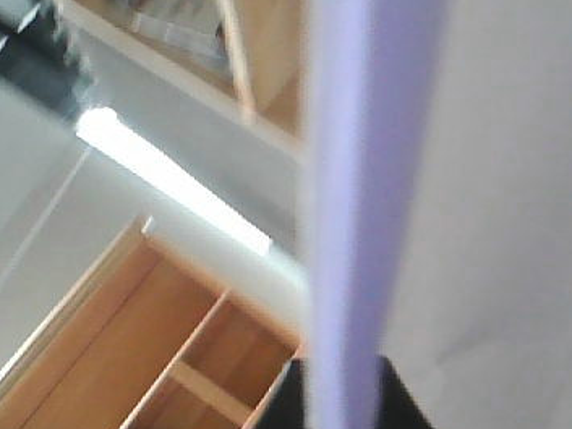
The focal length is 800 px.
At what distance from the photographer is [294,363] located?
0.380ft

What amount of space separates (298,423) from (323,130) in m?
0.04

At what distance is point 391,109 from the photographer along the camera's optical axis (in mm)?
152

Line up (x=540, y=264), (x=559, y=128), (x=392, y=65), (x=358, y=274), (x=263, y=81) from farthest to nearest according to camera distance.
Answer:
(x=263, y=81) > (x=540, y=264) > (x=559, y=128) > (x=392, y=65) > (x=358, y=274)

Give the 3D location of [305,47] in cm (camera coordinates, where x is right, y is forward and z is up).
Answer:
(2.6, 103.4, 21.7)

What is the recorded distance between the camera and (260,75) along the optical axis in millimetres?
962

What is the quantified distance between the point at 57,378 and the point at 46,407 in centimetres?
10.6

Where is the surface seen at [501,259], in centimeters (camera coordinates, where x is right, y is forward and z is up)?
(15.5, 56.5, -3.3)

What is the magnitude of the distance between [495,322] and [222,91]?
54.7 centimetres

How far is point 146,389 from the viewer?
1847mm

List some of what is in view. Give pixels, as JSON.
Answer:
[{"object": "paper", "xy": [368, 144]}]

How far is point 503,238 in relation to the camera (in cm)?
55.2

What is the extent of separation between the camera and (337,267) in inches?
3.52

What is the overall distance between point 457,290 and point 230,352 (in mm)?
1312

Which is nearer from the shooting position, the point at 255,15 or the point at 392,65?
the point at 392,65

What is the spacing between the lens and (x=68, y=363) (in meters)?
1.83

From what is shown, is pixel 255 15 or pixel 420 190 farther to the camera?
pixel 255 15

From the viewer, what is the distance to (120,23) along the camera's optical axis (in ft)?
3.67
